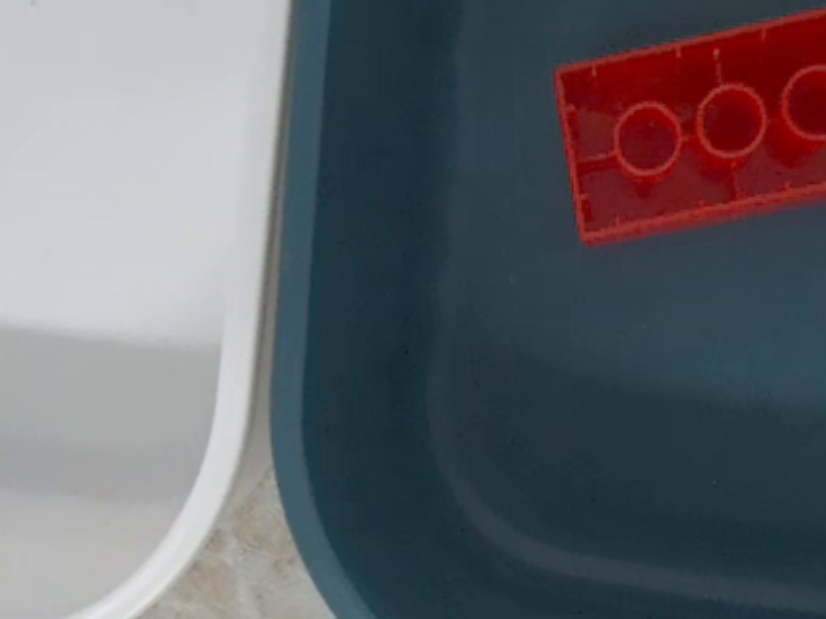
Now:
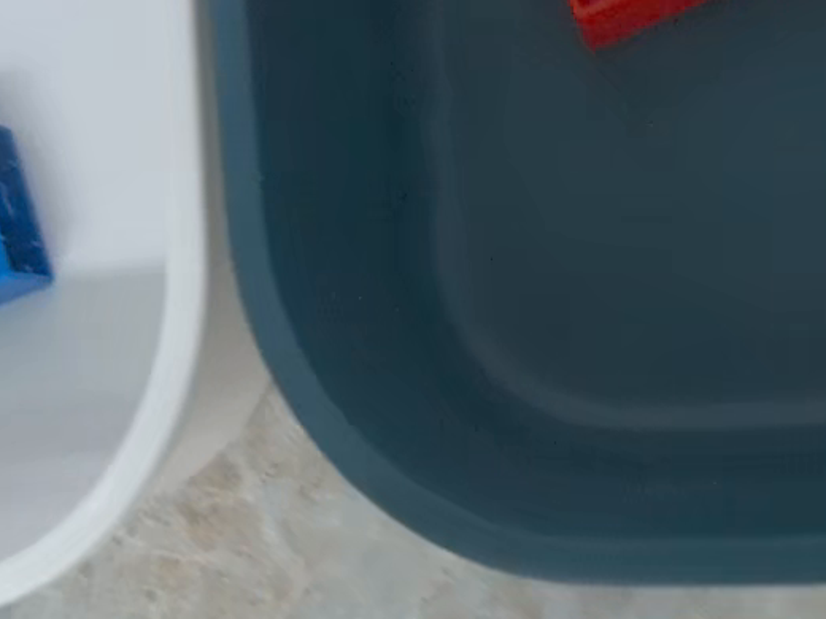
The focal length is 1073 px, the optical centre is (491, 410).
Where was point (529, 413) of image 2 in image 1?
[486, 545]
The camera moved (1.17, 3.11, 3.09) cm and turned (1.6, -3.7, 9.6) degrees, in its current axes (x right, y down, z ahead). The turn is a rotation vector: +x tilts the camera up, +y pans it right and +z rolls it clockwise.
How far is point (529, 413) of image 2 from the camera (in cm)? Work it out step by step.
Match in image 1: (486, 545)
Lens distortion: small, but non-square pixels can throw off triangulation
Depth ≈ 19.5 cm
